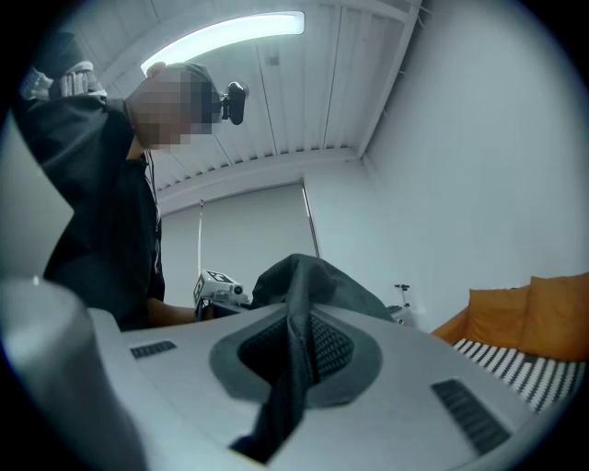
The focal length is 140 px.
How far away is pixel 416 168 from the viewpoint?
3.558 ft

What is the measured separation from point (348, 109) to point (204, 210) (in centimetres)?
251.4

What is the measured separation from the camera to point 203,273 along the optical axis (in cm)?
25.8

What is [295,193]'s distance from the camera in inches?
79.22

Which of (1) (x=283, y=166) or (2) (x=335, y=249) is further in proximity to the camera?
(1) (x=283, y=166)

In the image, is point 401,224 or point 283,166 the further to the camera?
point 283,166

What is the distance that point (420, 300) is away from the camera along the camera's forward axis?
1.162 m

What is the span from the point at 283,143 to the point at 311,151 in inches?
17.42

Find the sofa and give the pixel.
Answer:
(534,336)

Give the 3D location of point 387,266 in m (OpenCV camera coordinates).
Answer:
(1.103, 0.389, 1.490)

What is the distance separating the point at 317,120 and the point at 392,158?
103.9cm

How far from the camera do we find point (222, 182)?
73.83 inches

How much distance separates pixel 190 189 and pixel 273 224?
146.1 centimetres

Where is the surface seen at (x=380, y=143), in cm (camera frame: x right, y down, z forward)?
(111.5, -121.9, 149.3)

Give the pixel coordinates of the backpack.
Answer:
(317, 276)

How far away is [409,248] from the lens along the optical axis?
1373mm

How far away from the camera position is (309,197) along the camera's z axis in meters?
1.775

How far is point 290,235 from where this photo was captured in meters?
1.839

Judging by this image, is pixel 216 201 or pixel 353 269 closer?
pixel 353 269
